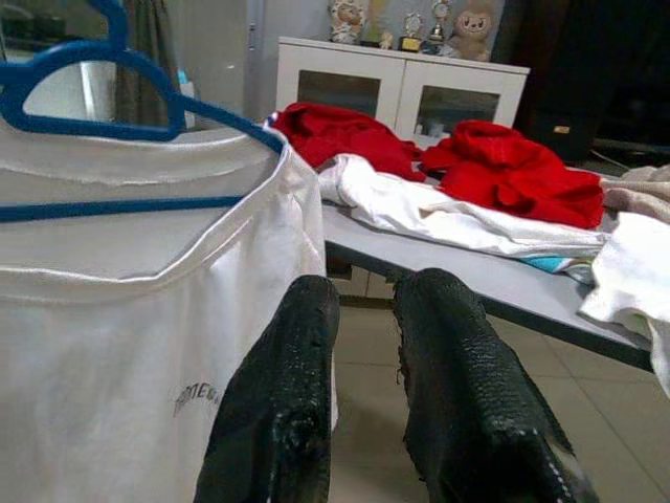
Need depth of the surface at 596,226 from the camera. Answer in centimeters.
49.0 cm

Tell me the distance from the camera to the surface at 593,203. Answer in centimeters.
49.2 cm

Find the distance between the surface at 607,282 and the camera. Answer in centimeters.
34.5 cm

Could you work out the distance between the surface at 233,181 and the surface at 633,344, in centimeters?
32.1 cm

